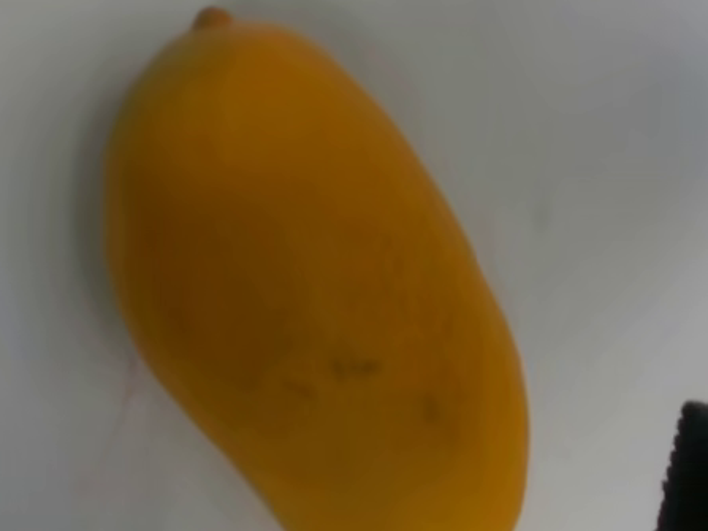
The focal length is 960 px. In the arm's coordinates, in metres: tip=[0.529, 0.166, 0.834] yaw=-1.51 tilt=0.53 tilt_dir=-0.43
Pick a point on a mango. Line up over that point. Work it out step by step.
Mango: at (306, 314)
Where the gripper would land: (196, 419)
Gap right in the picture ≈ 0.015 m
Gap up in the picture ≈ 0.019 m
Picture right, in the arm's axes = (cos(yaw), sin(yaw)) = (cos(-1.51), sin(-1.51)) = (0.061, -0.998)
Picture up, in the arm's axes = (-sin(yaw), cos(yaw)) = (0.998, 0.061)
Move = gap right × picture right + gap up × picture up = 0.015 × (0.061, -0.998) + 0.019 × (0.998, 0.061) = (0.020, -0.014) m
Goal = tip + move = (0.529, 0.166) + (0.020, -0.014) = (0.549, 0.152) m
Length of the move = √(0.020² + (-0.014)²) = 0.024 m
Lined up already (within 0.02 m)? 0.024 ≥ 0.02, so no
